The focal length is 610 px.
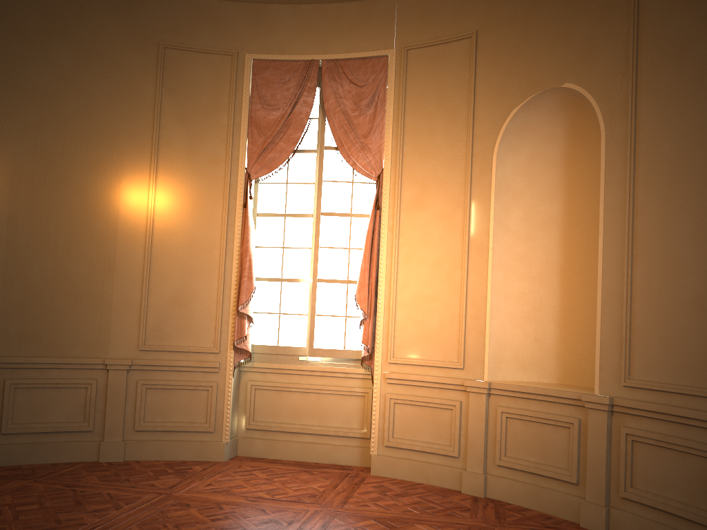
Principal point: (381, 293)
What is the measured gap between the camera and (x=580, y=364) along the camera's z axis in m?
4.78

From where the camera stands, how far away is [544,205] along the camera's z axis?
5.04 metres

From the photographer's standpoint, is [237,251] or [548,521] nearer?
[548,521]

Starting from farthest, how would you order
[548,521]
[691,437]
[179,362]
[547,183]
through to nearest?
[179,362] > [547,183] > [548,521] > [691,437]

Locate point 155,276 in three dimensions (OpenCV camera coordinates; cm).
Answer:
(-204, -15, 552)

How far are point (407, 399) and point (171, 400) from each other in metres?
2.13

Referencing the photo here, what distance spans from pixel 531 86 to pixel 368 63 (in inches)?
63.6

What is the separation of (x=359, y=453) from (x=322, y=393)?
2.10 ft

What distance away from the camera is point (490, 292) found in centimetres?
487

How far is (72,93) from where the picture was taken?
5331mm

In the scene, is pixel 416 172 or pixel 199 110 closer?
pixel 416 172

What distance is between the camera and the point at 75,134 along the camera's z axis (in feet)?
17.5

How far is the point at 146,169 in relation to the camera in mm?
5534

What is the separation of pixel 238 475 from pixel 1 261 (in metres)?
2.62

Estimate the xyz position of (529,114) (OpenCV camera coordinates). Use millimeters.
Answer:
(1182, -1430, 4907)

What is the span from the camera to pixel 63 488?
4.44 metres

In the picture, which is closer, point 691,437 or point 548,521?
point 691,437

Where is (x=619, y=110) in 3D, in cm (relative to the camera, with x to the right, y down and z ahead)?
(162, -124, 417)

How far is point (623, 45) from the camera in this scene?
4.18m

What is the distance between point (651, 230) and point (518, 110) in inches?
60.8

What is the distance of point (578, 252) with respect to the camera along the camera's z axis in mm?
4870

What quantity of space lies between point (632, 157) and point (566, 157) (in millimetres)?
975

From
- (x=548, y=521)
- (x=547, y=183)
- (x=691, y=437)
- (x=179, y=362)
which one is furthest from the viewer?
(x=179, y=362)
